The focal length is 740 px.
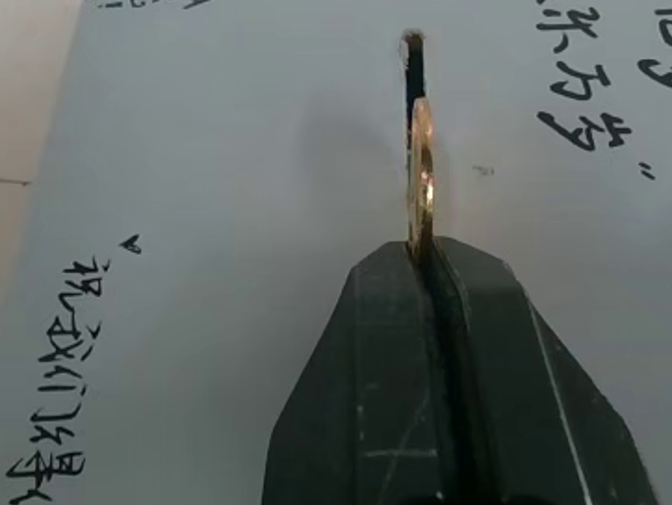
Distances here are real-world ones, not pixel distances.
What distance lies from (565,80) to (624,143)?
15 mm

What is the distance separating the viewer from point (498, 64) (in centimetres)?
12.4

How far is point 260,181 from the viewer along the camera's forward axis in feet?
0.395

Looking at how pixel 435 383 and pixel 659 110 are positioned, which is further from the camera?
pixel 659 110

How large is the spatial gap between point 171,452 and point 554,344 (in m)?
0.057

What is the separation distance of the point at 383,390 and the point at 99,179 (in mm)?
80

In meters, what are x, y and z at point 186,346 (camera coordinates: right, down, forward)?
(-0.022, 0.014, 0.110)

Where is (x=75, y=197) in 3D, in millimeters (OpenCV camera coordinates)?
(-44, -10, 126)

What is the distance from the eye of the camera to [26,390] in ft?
0.363

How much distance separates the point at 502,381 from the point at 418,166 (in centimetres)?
4.0

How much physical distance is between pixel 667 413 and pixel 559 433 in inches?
1.82

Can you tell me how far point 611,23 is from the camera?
4.98 inches

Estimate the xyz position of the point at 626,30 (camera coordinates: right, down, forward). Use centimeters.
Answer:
(5.1, -3.9, 12.6)

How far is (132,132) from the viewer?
129 millimetres

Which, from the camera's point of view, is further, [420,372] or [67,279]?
[67,279]

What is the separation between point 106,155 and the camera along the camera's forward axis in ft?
0.422

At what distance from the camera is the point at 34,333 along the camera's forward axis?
0.378 feet

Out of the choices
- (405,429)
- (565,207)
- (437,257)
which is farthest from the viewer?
(565,207)

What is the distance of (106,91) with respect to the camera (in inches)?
5.33

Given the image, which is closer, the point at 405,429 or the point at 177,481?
the point at 405,429

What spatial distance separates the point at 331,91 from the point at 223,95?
1.9cm

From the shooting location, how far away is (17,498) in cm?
10.3

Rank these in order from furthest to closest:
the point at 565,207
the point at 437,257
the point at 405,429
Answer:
the point at 565,207 > the point at 437,257 > the point at 405,429
